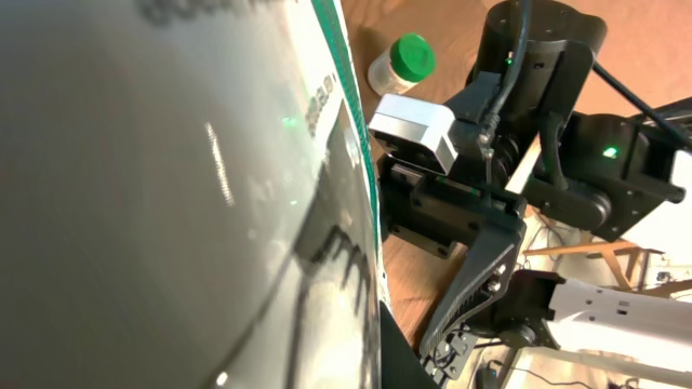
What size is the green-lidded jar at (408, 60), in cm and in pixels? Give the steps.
Physical size ≈ 10.6 cm
Edges: (372, 88), (429, 45)
Size in pixels = √((429 − 372)² + (88 − 45)²) = 71 px
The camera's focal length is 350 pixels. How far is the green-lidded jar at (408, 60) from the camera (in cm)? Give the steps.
Distance = focal length × physical size / size in pixels = 350 × 10.6 / 71 = 52.3 cm
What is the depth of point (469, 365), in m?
0.532
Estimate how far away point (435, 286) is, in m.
0.534
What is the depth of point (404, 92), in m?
0.586
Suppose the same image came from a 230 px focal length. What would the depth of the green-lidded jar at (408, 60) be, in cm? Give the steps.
Distance = focal length × physical size / size in pixels = 230 × 10.6 / 71 = 34.3 cm
